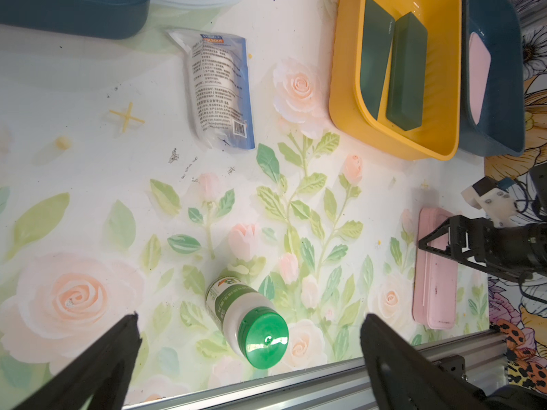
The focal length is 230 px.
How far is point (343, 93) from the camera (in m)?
0.323
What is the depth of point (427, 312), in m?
0.399
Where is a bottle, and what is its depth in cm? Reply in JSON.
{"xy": [251, 325], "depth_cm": 17.8}
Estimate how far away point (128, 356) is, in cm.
8.7
